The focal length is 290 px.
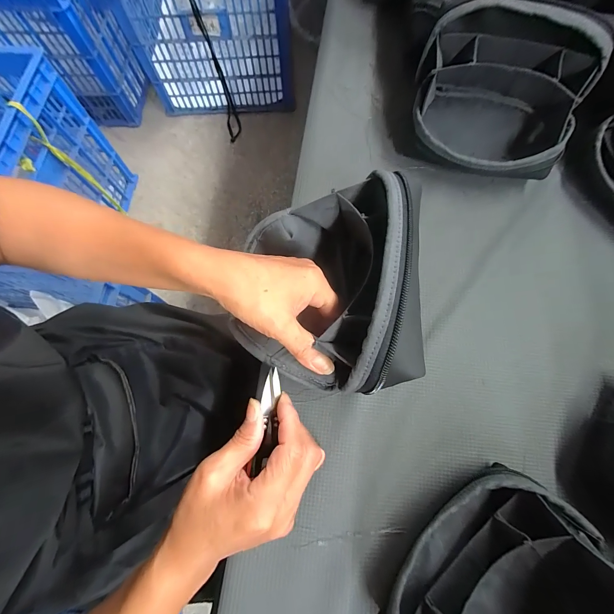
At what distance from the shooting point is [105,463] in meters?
0.296

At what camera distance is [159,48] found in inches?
49.97

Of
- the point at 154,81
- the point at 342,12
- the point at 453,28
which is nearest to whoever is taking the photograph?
the point at 453,28

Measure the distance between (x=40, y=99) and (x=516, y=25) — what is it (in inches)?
50.97

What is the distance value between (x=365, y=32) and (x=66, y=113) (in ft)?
3.776

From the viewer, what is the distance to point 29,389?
0.592 feet

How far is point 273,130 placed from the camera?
4.644 ft

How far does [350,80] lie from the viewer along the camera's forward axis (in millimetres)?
398

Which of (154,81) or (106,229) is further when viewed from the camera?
(154,81)

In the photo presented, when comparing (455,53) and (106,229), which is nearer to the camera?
(106,229)

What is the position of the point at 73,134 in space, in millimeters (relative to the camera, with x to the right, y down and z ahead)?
(-868, -640, 1072)

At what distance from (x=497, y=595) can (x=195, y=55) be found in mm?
1815

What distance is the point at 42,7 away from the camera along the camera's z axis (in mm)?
1077

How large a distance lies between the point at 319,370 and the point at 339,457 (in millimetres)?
107

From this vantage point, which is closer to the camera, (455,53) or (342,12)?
(455,53)

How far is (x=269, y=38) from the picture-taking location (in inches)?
47.47

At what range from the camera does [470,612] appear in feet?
0.627

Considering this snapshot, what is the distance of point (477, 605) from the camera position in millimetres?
193

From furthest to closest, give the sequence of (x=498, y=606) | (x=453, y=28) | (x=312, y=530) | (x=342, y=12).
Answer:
(x=342, y=12), (x=453, y=28), (x=312, y=530), (x=498, y=606)

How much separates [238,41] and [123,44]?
2.102ft

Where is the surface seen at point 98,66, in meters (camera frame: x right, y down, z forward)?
(-0.909, -1.052, 1.260)

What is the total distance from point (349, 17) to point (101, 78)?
146.7 cm

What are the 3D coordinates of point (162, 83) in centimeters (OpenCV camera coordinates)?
(-69.0, -107.0, 138.1)
